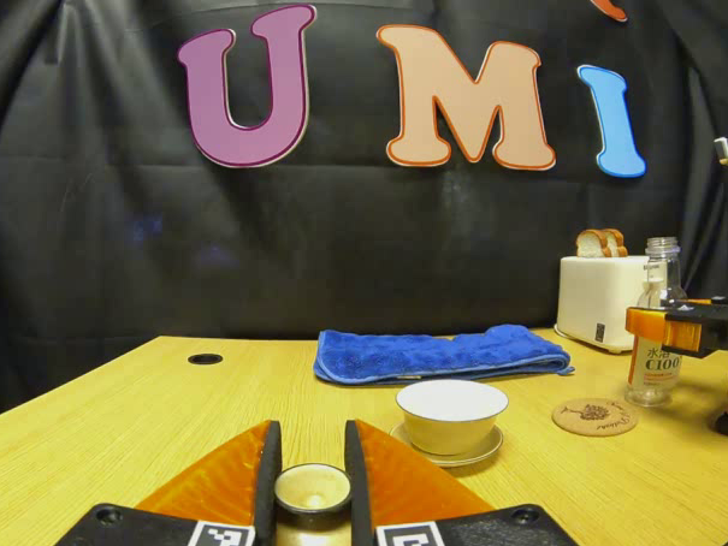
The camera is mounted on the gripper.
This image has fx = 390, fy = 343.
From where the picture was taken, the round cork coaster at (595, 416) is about 30 centimetres away.
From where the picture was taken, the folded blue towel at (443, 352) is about 46 centimetres away.
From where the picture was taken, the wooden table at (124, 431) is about 27 centimetres away.
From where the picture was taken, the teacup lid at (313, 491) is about 10 centimetres away.
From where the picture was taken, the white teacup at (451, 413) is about 25 centimetres away.
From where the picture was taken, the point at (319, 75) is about 57 centimetres away.
